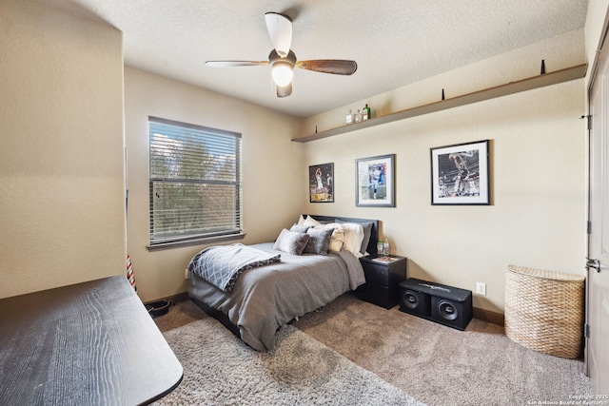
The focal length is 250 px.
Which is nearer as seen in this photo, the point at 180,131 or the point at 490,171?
the point at 490,171

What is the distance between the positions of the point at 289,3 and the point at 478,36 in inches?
65.6

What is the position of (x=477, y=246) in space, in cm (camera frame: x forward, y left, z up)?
(267, -182, -46)

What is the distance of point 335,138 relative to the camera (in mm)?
4023

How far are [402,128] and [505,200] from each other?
54.3 inches

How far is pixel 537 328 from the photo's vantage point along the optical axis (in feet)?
6.80

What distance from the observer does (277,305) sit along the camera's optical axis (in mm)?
2221

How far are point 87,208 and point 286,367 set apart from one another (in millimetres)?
1859

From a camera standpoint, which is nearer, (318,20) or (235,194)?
(318,20)

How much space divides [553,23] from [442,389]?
9.59 ft

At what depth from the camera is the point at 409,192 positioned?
10.4ft

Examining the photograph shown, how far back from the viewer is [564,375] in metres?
1.79

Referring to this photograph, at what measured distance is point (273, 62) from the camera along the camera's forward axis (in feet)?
6.60

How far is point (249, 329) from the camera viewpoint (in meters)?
2.05

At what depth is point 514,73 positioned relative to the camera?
7.94ft

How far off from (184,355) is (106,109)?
200 cm

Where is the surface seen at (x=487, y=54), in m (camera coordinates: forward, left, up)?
(2.50, -1.81, 1.47)

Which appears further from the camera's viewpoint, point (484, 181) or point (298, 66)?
point (484, 181)

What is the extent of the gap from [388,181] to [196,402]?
295 centimetres

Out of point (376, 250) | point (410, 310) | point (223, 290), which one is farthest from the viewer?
point (376, 250)

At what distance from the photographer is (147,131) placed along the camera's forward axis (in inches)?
113

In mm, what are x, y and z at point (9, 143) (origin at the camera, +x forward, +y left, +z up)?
(1536, 1791, 363)

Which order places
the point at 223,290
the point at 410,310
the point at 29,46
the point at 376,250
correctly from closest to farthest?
the point at 29,46, the point at 223,290, the point at 410,310, the point at 376,250
